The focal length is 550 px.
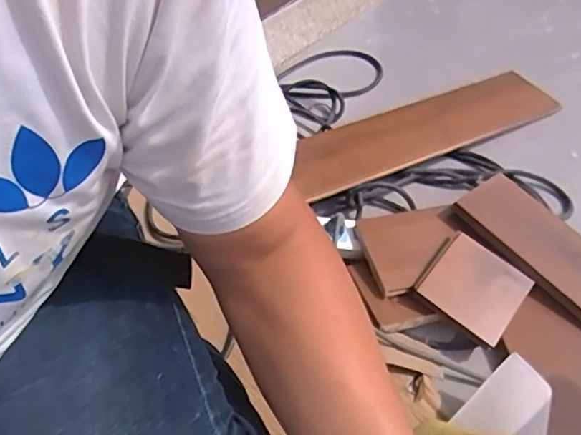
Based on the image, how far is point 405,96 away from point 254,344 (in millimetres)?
853

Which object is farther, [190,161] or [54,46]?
[190,161]

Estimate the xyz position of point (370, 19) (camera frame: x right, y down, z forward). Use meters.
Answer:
(0.187, -0.470, 1.329)

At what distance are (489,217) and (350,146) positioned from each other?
25.0cm

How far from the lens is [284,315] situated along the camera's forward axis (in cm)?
38.0

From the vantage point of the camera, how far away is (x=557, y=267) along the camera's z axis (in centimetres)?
80.3

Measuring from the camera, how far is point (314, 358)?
0.36 m

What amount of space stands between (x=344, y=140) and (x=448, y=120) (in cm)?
20.7

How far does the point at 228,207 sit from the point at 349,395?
14.3 centimetres

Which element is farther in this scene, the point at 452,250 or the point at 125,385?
the point at 452,250

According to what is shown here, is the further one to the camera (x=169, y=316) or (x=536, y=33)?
(x=536, y=33)

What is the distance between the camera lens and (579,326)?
761 millimetres

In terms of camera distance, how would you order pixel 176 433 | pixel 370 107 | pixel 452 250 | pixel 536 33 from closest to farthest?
1. pixel 176 433
2. pixel 452 250
3. pixel 370 107
4. pixel 536 33

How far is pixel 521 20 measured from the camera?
4.364ft

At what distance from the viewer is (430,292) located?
0.77 metres

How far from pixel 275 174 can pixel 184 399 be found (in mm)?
153

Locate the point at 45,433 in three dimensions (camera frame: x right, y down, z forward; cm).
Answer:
(-14.5, 12.8, 31.9)

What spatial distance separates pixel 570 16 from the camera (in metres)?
1.31

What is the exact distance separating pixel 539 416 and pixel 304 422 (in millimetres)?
435

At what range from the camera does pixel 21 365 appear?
35.1cm

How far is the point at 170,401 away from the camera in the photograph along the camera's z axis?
1.111 feet

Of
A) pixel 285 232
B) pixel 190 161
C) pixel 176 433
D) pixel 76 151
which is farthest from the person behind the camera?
pixel 285 232

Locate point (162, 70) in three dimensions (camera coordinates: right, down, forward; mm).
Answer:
(-58, -67, 247)
